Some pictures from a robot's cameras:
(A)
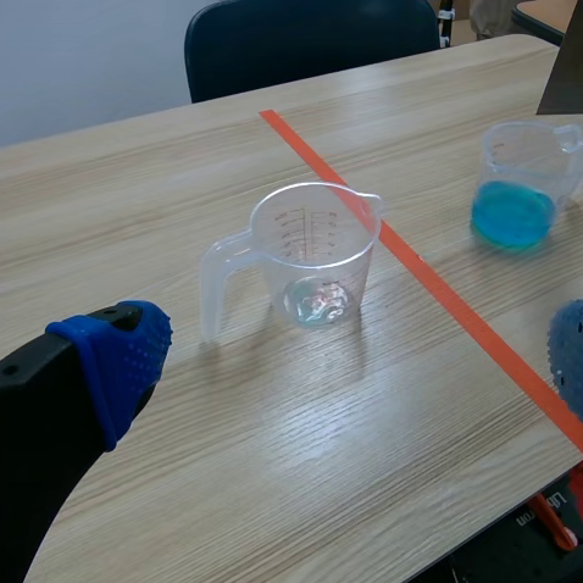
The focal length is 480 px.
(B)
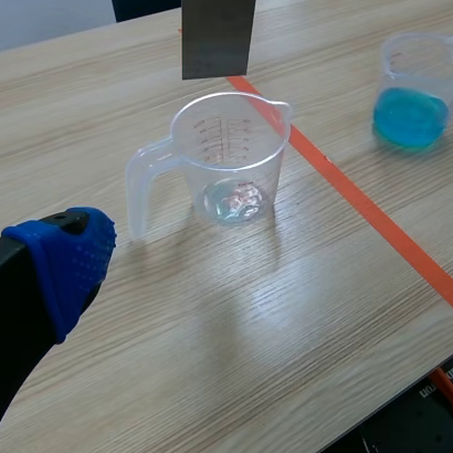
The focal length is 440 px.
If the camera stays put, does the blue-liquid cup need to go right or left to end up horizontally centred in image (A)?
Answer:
left
